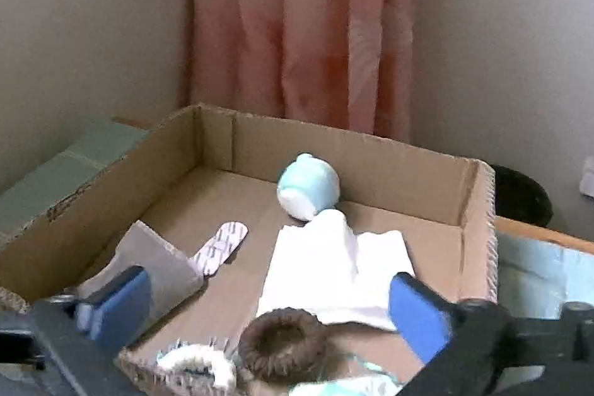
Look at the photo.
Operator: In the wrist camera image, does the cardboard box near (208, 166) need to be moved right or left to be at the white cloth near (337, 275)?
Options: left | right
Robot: right
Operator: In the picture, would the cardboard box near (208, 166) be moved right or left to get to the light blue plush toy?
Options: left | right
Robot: right
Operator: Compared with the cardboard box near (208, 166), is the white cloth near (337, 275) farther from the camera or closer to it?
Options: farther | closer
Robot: closer
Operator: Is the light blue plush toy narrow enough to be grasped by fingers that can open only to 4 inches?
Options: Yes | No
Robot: Yes
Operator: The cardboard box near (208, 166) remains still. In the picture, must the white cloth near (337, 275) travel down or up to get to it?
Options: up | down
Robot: up
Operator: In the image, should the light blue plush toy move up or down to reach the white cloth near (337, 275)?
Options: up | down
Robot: down
